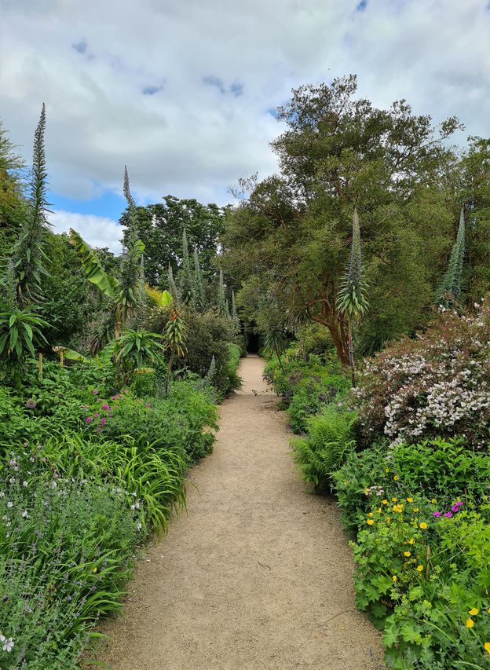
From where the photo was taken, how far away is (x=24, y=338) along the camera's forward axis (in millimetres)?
5000

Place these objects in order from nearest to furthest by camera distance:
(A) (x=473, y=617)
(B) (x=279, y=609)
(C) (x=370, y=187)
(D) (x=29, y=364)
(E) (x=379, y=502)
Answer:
1. (A) (x=473, y=617)
2. (B) (x=279, y=609)
3. (E) (x=379, y=502)
4. (D) (x=29, y=364)
5. (C) (x=370, y=187)

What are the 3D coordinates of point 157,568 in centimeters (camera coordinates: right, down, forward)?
(-84, 223, 375)

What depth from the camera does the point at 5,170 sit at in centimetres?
988

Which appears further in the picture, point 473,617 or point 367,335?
point 367,335

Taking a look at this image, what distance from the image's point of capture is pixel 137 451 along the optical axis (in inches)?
198

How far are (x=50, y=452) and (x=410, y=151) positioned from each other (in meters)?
12.3

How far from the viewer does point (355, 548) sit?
130 inches

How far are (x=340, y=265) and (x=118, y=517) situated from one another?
8.17 m

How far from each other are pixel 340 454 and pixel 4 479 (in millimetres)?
3769

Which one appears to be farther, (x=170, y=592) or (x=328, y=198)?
(x=328, y=198)

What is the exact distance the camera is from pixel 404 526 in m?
3.18

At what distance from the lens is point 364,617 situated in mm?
3115

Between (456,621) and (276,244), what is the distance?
9.16 metres

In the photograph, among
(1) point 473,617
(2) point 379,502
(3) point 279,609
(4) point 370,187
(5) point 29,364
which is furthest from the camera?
(4) point 370,187

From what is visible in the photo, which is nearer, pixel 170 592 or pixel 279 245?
pixel 170 592

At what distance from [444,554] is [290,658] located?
1.39m

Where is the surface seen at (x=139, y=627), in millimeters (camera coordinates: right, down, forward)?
(-807, 2237, 3002)

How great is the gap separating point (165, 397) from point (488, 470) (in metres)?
5.14

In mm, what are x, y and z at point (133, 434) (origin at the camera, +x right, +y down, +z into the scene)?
(-1501, 1338, 5273)

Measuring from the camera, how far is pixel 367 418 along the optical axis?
17.6ft

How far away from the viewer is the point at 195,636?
2945mm

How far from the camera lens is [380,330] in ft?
33.8
